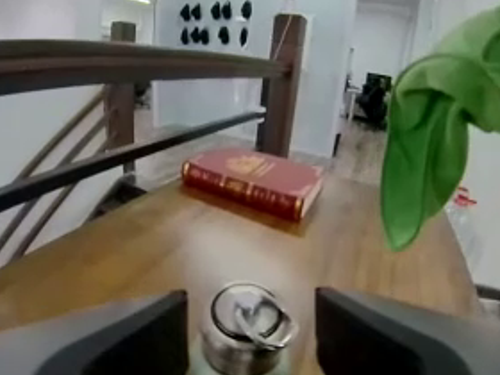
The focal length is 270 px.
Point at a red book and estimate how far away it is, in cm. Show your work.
Pixel: (270, 183)
Edges: (185, 163), (315, 196)
Size in pixels = √((315 − 185)² + (196 − 163)²) = 134 px
Actual size ≈ 27.0 cm
Distance = focal length × actual size / size in pixels = 270 × 27.0 / 134 = 54.4 cm
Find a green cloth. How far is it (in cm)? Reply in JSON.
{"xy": [491, 63], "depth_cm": 11.6}
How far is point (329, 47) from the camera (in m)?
2.934
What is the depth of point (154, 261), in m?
0.337
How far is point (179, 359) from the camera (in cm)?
7.9
